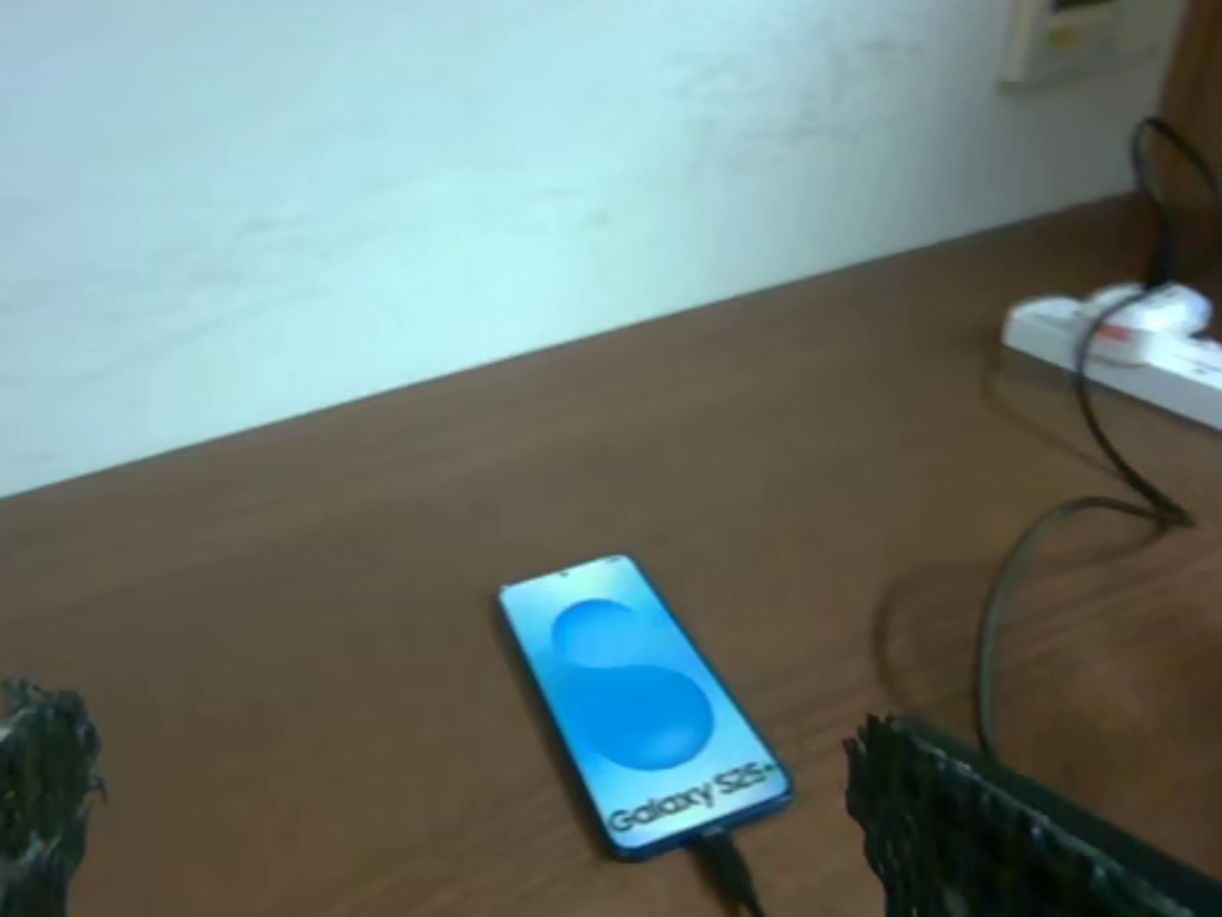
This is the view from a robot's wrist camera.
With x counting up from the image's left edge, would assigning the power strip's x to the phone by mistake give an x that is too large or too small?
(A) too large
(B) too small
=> A
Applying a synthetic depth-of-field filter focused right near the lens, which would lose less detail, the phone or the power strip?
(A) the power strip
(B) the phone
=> B
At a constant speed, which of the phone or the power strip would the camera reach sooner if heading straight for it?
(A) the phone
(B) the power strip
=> A
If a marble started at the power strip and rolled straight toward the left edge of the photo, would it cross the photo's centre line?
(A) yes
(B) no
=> A
